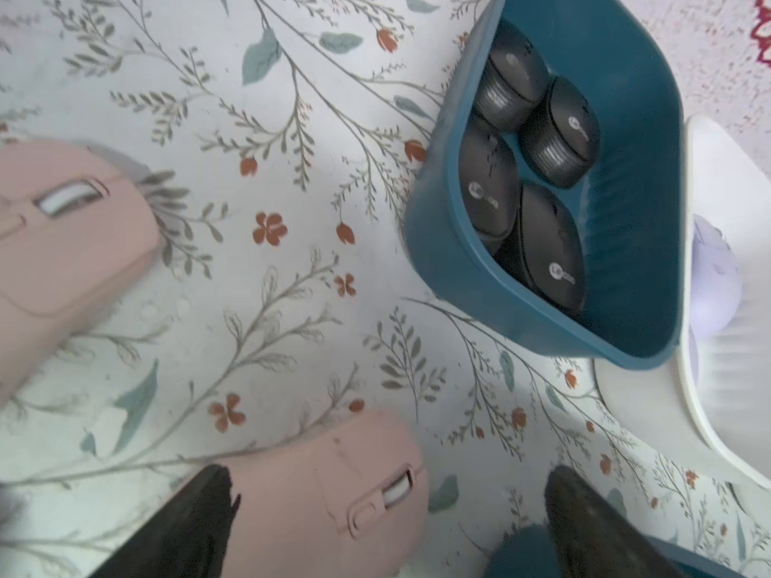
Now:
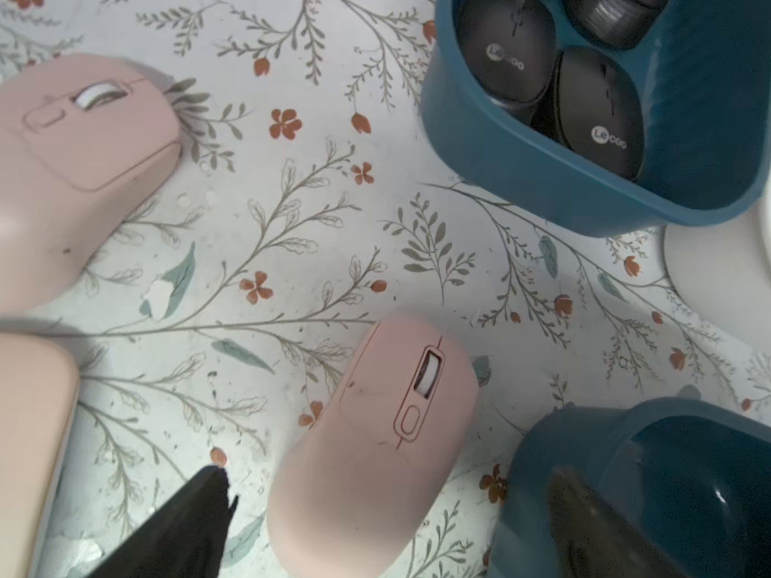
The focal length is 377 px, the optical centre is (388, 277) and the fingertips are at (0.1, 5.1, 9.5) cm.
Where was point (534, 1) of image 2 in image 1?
[499, 139]
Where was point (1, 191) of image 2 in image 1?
out of view
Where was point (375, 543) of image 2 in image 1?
out of view
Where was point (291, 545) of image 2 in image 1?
out of view
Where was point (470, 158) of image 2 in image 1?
[444, 277]
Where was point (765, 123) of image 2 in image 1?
[678, 284]
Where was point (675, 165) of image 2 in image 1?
[607, 300]
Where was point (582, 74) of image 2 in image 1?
[539, 212]
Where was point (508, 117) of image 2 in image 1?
[484, 250]
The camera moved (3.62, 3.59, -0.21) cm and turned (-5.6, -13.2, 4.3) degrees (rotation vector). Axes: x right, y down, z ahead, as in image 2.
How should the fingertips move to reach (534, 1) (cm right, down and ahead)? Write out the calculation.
Match in image 1: (499, 139)
Lens distortion: small, but non-square pixels can throw off triangulation
Estimated depth: about 21.9 cm
Right of the camera: about 8.5 cm
Down from the camera: about -15.0 cm
Offset = (right, down, depth) - fingertips = (8.5, -15.0, 21.9) - (0.1, 5.1, 9.5) = (8.4, -20.1, 12.4) cm
Between the fingers? no
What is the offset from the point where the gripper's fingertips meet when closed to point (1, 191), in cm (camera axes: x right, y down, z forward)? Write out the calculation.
Match in image 1: out of view, so can't triangulate
Estimated depth: about 13.1 cm
Right of the camera: about -13.5 cm
Down from the camera: about -2.8 cm
Offset = (right, down, depth) - fingertips = (-13.5, -2.8, 13.1) - (0.1, 5.1, 9.5) = (-13.6, -7.9, 3.6) cm
Between the fingers? no
